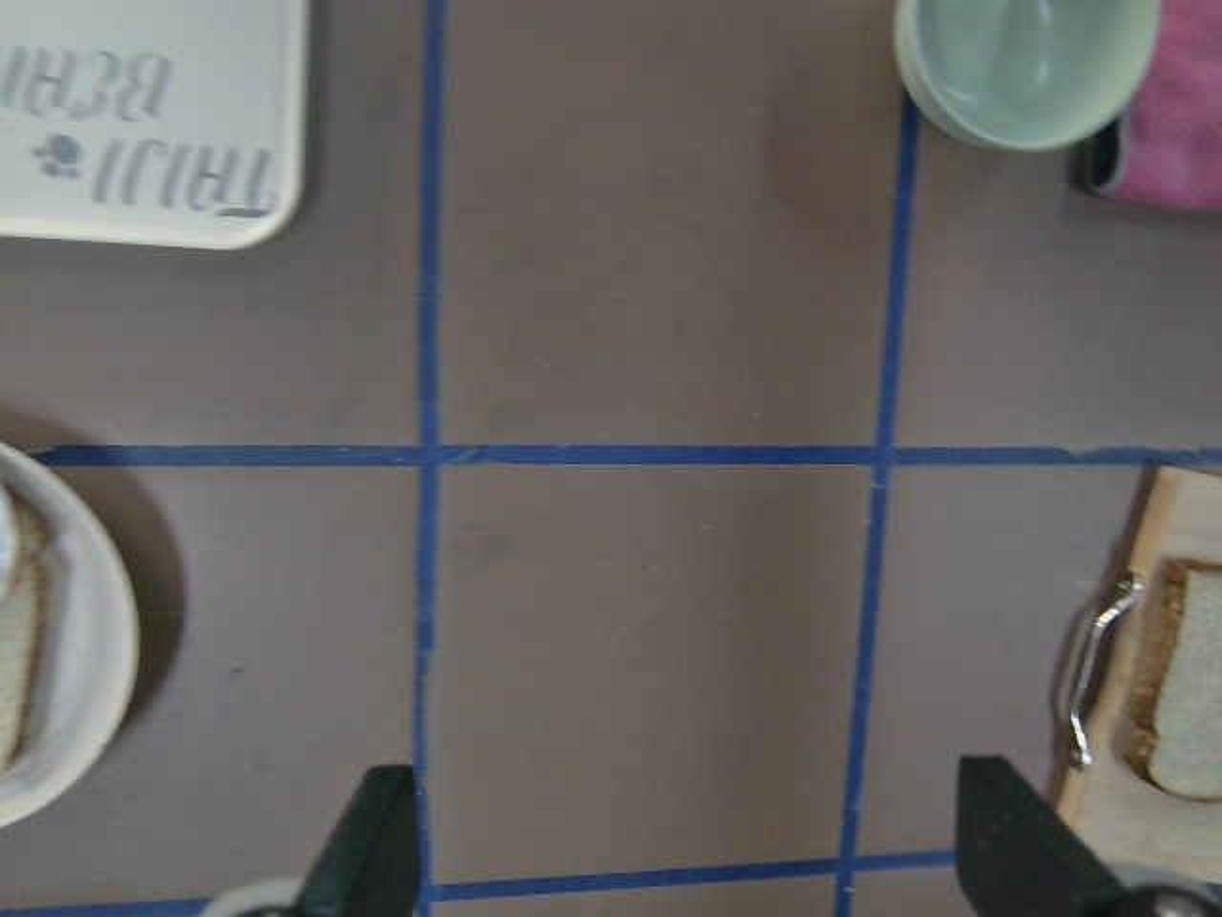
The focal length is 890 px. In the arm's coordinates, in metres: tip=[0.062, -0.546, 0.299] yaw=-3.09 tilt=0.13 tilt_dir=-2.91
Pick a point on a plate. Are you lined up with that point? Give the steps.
Plate: at (90, 635)
Going straight down, the gripper lands at: (567, 521)
Offset right in the picture ≈ -0.233 m
Offset up in the picture ≈ -0.044 m
Picture right, in the arm's axes = (cos(yaw), sin(yaw)) = (cos(-3.09), sin(-3.09)) = (-0.999, -0.052)
Picture up, in the arm's axes = (-sin(yaw), cos(yaw)) = (0.052, -0.999)
Move = offset right × picture right + offset up × picture up = -0.233 × (-0.999, -0.052) + (-0.044) × (0.052, -0.999) = (0.230, 0.056) m
New position = tip + move = (0.062, -0.546) + (0.230, 0.056) = (0.292, -0.490) m
Distance to move = √(0.230² + 0.056²) = 0.237 m
Lined up (within 0.02 m)? 0.237 ≥ 0.02, so no
